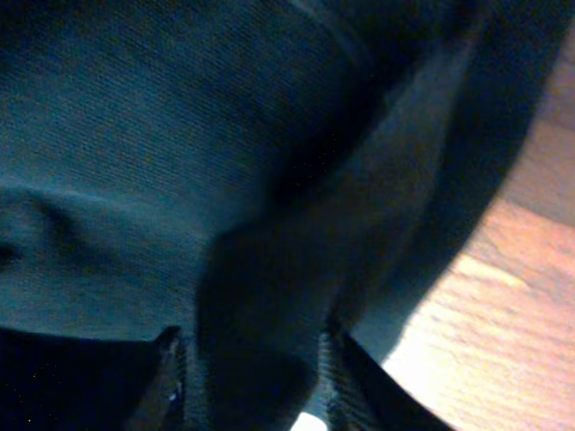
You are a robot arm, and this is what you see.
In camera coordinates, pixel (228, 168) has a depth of 121 millimeters.
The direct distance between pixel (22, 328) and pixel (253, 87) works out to 126 millimeters.
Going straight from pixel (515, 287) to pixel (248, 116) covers 102 millimeters.
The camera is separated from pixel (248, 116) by 116 millimeters.
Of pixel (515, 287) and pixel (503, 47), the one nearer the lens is pixel (503, 47).
